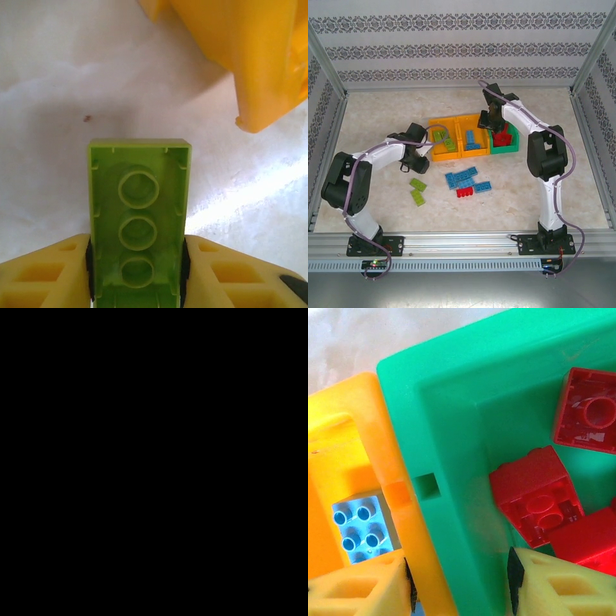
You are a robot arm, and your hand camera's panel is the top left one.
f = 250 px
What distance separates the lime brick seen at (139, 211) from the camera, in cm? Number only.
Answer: 8.3
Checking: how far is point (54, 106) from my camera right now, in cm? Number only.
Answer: 10.5
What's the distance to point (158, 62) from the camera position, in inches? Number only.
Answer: 4.1
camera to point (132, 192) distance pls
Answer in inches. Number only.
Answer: 3.3
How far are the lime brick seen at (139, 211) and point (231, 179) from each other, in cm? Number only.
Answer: 5.2
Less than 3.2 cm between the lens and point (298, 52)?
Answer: nope
